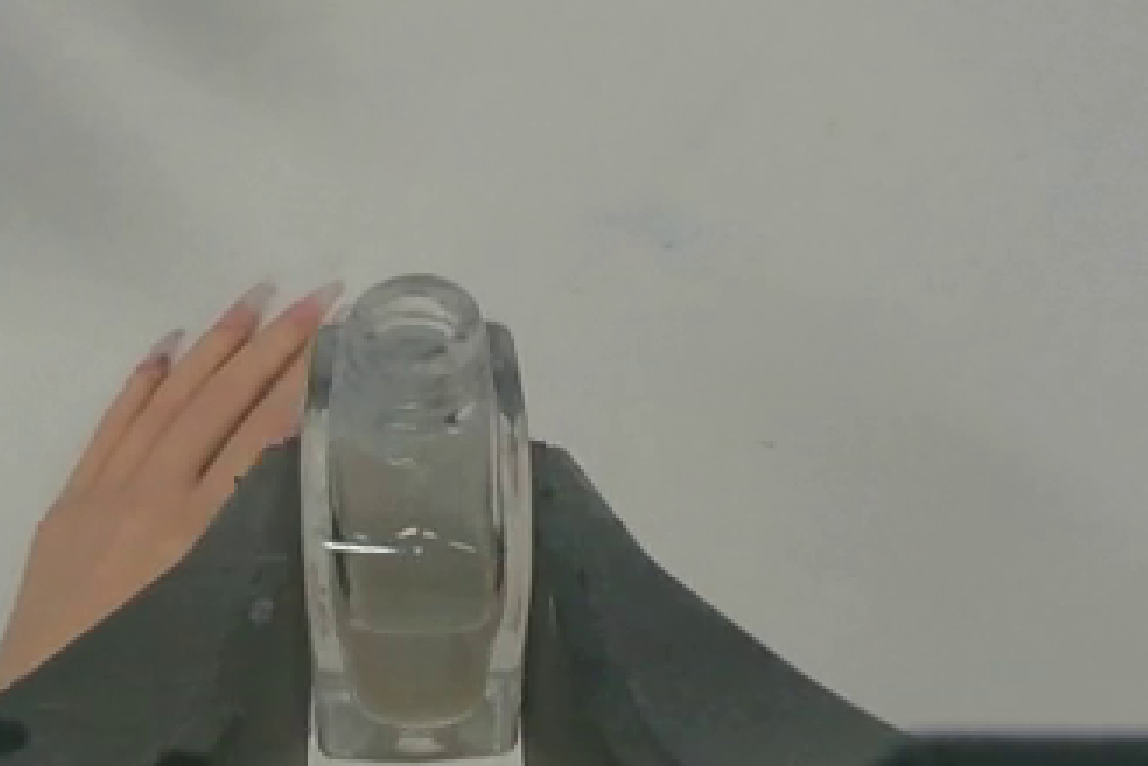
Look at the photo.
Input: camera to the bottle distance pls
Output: Maybe 11.7 cm.
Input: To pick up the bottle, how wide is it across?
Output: 1.9 cm
